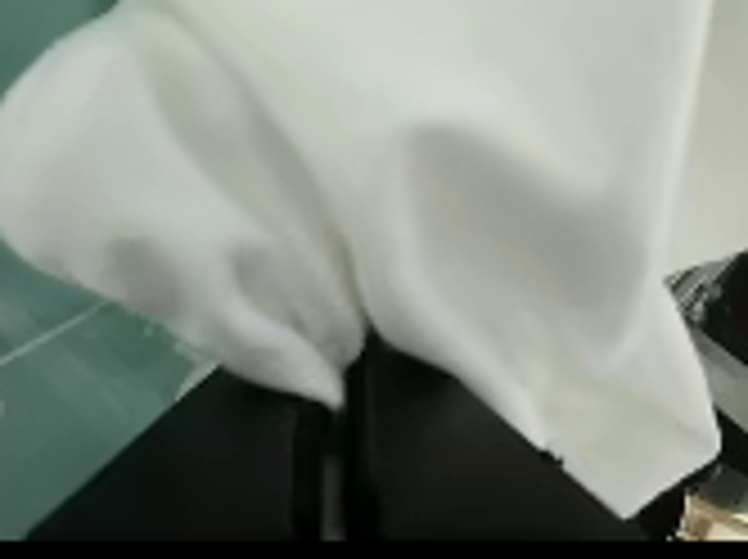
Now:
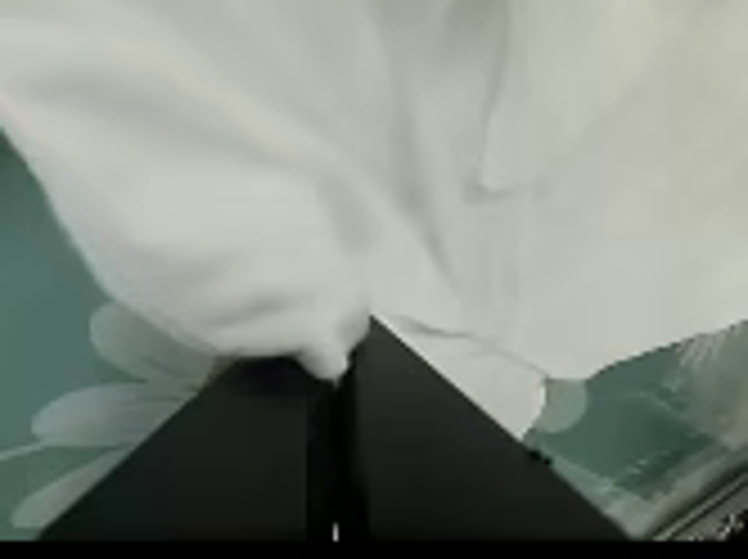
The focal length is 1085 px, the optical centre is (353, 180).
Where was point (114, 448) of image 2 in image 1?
out of view
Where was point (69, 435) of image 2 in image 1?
out of view
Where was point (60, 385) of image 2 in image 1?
out of view
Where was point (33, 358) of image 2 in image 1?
out of view
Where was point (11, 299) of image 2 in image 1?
out of view
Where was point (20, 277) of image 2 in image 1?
out of view
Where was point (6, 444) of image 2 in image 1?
out of view
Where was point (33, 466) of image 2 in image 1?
out of view
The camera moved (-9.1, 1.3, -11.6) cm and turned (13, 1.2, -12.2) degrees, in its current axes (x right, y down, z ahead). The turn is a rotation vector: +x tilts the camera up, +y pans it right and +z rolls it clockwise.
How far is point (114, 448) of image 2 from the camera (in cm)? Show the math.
Same point in image 1: out of view, so can't triangulate
Depth ≈ 21.1 cm
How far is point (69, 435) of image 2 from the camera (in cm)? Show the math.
Same point in image 1: out of view, so can't triangulate
Depth ≈ 20.2 cm
